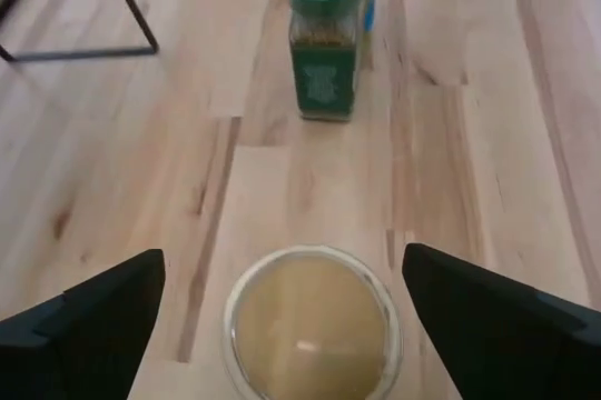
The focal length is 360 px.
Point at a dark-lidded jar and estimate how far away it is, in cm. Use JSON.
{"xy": [327, 26], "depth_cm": 20.9}
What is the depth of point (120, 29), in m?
0.408
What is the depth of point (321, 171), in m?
0.268
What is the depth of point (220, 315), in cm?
23.4
